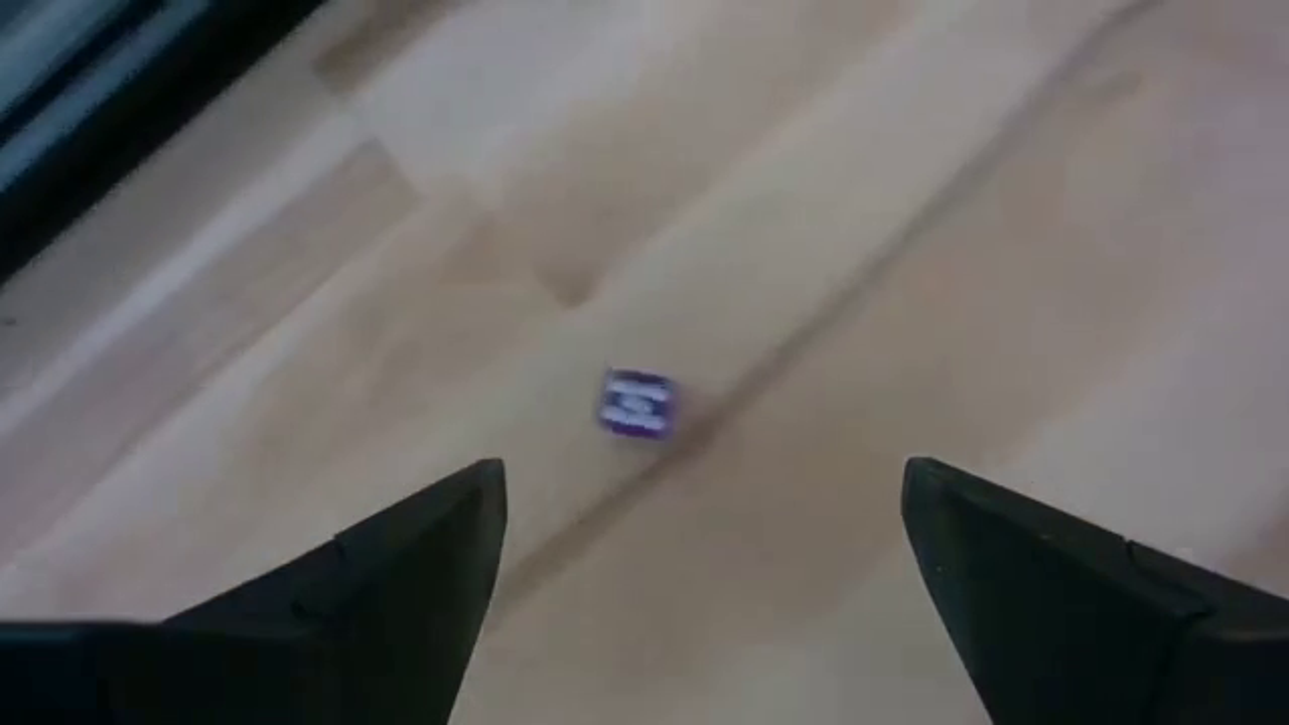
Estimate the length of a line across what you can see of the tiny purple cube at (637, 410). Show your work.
Real span ≈ 1.5 cm
Opposite edges: (633, 438), (644, 370)
Apparent span = √((644 − 633)² + (438 − 370)²) = 69 px
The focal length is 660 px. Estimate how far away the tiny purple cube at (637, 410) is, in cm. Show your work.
Distance = focal length × real span / apparent span = 660 × 1.5 / 69 = 14.3 cm
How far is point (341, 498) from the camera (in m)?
0.151
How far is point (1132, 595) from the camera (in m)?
0.063
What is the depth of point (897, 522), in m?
0.143
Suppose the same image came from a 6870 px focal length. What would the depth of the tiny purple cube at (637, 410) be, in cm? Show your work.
Distance = focal length × real span / apparent span = 6870 × 1.5 / 69 = 149.3 cm
